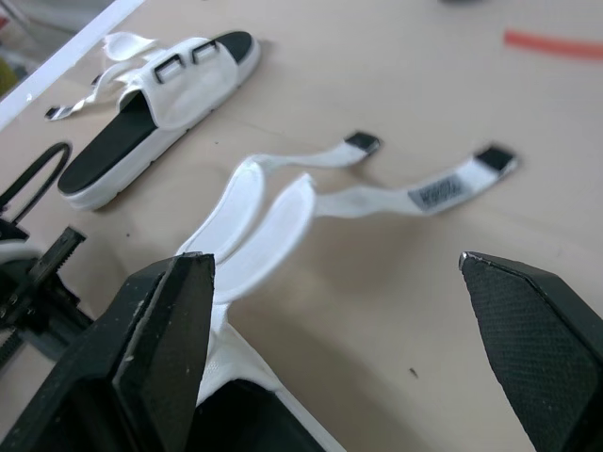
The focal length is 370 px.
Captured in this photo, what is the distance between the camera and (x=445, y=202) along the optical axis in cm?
22.6

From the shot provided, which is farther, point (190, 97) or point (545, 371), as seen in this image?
point (190, 97)

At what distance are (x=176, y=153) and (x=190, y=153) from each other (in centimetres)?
1.9

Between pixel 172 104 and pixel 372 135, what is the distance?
19.0cm

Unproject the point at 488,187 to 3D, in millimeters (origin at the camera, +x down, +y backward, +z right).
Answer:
(-25, -228, 115)

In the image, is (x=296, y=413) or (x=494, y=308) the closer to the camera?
(x=494, y=308)

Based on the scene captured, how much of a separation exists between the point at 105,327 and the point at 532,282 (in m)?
0.080

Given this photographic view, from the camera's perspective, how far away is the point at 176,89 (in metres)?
0.338

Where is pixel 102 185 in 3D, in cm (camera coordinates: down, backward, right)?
(-3.8, -33.6, -18.4)

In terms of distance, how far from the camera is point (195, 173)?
0.342 meters

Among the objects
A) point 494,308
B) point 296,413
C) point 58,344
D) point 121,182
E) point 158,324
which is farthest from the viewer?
point 121,182

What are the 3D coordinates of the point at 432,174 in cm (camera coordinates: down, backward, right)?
(-3.5, -24.3, 8.5)

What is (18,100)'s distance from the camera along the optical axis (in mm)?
587

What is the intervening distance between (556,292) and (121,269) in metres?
0.316

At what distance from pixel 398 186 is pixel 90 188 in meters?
0.269

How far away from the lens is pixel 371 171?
0.853 feet

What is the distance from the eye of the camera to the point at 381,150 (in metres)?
0.269

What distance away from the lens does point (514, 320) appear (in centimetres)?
7.7

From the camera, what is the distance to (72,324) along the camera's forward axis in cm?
23.8

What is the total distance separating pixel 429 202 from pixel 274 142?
0.497 ft

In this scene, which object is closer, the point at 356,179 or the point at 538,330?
the point at 538,330

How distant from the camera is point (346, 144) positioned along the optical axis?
0.275 m

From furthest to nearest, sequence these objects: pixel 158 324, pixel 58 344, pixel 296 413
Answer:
pixel 58 344 > pixel 296 413 > pixel 158 324
